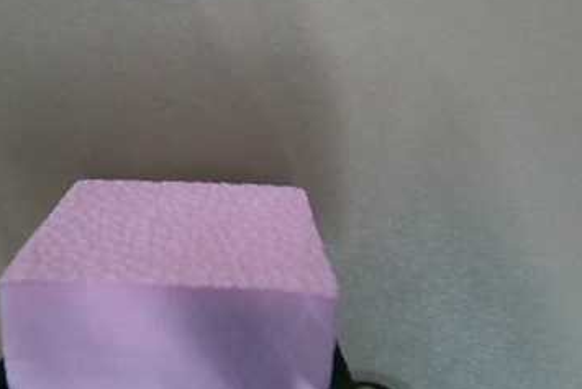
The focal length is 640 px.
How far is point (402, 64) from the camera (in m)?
0.165
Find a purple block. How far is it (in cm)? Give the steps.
Location: (169, 309)
Edges: (4, 341), (333, 341)
Size in the image = 333 - 4 = 329 px
Actual size: about 5.8 cm
Distance = focal length * actual size / size in the image = 640 * 5.8 / 329 = 11.3 cm
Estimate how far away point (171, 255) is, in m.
0.119
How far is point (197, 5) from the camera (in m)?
0.164
